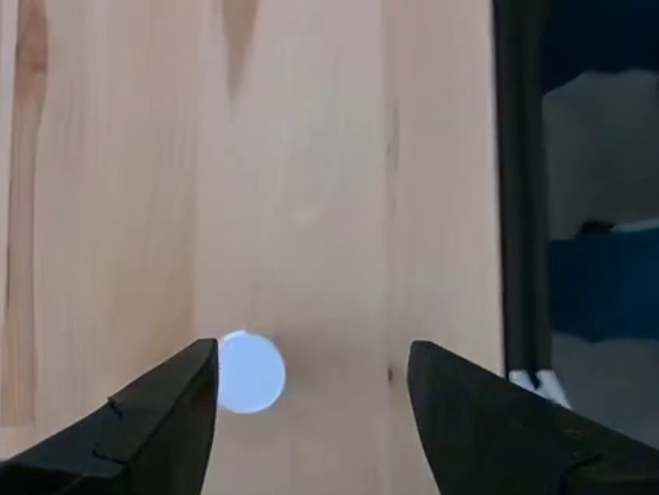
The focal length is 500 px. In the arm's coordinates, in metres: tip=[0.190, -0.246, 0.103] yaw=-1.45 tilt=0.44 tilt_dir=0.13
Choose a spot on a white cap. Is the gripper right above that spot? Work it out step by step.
White cap: pixel (248, 372)
Where the gripper would land: (302, 345)
Error right in the image ≈ -0.020 m
Error up in the image ≈ -0.006 m
Image right, in the arm's axes = (cos(yaw), sin(yaw)) = (cos(-1.45), sin(-1.45)) = (0.121, -0.993)
Image up, in the arm's axes = (-sin(yaw), cos(yaw)) = (0.993, 0.121)
Move = error right × image right + error up × image up = -0.020 × (0.121, -0.993) + (-0.006) × (0.993, 0.121) = (-0.008, 0.019) m
Goal = tip + move = (0.190, -0.246) + (-0.008, 0.019) = (0.182, -0.227) m
Distance to move = √((-0.008)² + 0.019²) = 0.021 m
Lined up (within 0.02 m)? 0.021 ≥ 0.02, so no
